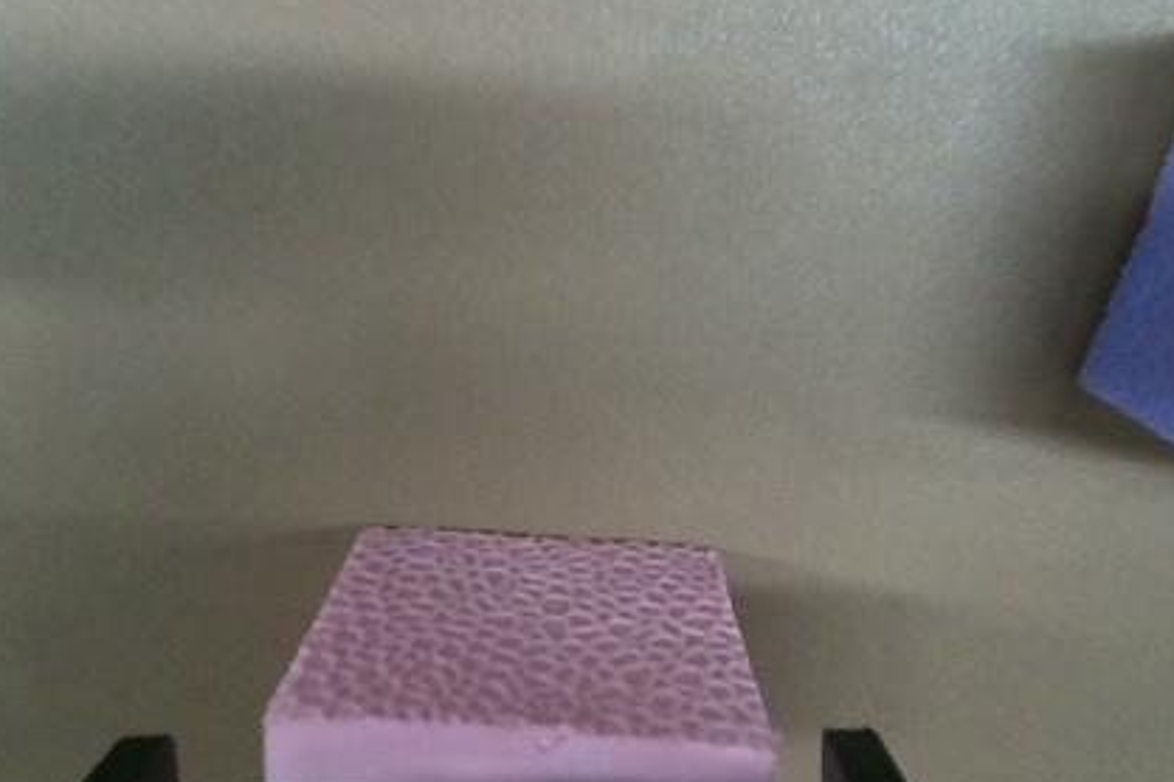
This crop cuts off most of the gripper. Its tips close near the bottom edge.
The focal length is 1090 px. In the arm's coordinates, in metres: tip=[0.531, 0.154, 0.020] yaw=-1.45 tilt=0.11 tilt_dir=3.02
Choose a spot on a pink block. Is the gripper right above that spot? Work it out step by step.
Pink block: at (522, 741)
Where the gripper would land: (503, 746)
Gap right in the picture ~ 0.006 m
Gap up in the picture ~ 0.021 m
Picture right, in the arm's axes = (cos(yaw), sin(yaw)) = (cos(-1.45), sin(-1.45)) = (0.121, -0.993)
Picture up, in the arm's axes = (-sin(yaw), cos(yaw)) = (0.993, 0.121)
Move = gap right * picture right + gap up * picture up = 0.006 * (0.121, -0.993) + 0.021 * (0.993, 0.121) = (0.022, -0.003) m
Target = tip + move = (0.531, 0.154) + (0.022, -0.003) = (0.553, 0.151) m
Distance to move = sqrt(0.022**2 + (-0.003)**2) = 0.022 m
Lined up (within 0.02 m)? 0.022 >= 0.02, so no
